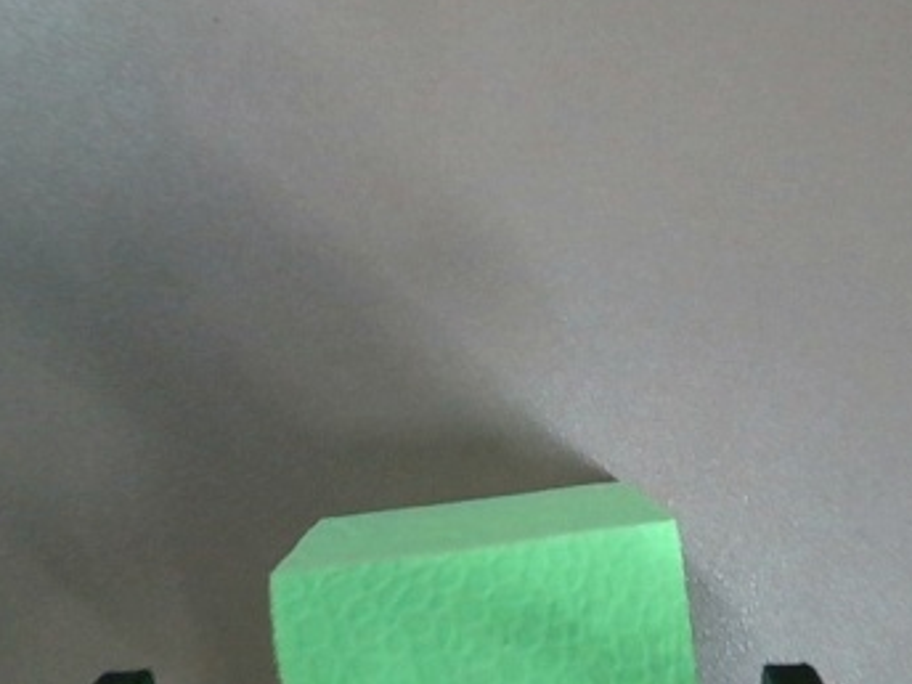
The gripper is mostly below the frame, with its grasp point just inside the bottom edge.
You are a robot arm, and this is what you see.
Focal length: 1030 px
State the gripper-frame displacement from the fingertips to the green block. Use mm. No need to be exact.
right: 4; up: 13; back: 20
